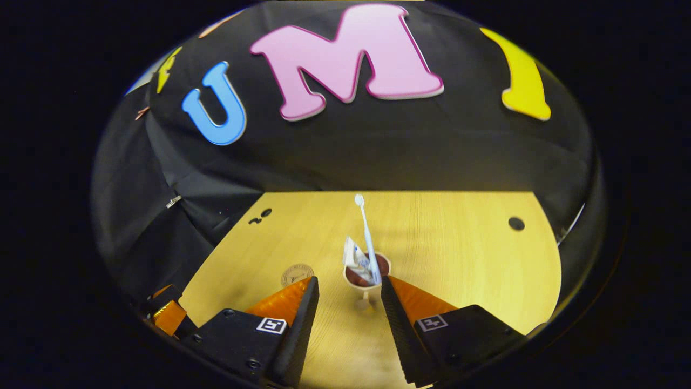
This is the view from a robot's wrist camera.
* **depth reading for the surface at (408, 177):** 47.4 centimetres
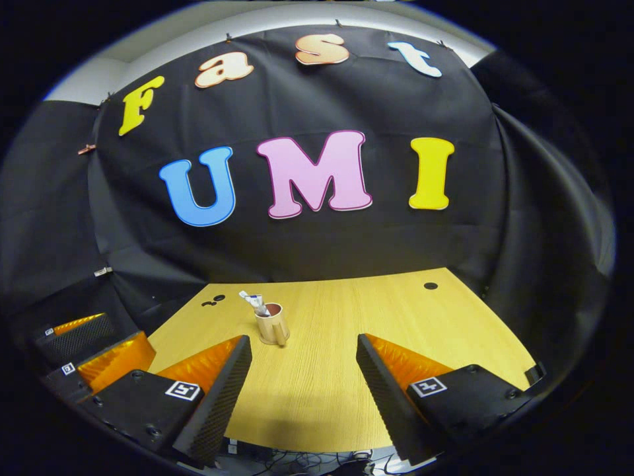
* **depth reading for the surface at (130, 238):** 69.9 centimetres
